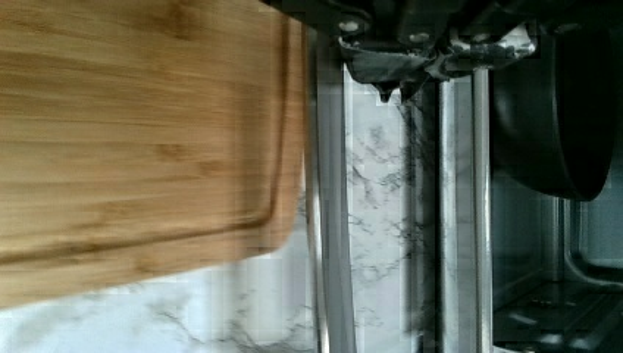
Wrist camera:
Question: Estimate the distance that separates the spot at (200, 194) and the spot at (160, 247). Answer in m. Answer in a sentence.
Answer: The spot at (200, 194) and the spot at (160, 247) sit about 0.03 meters from each other.

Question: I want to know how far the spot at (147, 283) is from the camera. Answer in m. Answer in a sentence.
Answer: Along the camera's viewing axis, the spot at (147, 283) is 0.20 meters out.

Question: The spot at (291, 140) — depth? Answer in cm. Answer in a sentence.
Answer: The spot at (291, 140) has a depth from the camera of 23 centimeters.

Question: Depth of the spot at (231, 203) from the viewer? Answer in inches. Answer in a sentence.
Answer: Looking through the camera, the spot at (231, 203) is about 8 inches away.

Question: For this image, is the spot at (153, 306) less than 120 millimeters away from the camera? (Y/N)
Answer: N.

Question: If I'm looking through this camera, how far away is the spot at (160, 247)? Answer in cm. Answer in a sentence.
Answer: The estimated depth of the spot at (160, 247) from the camera is 18 centimeters.

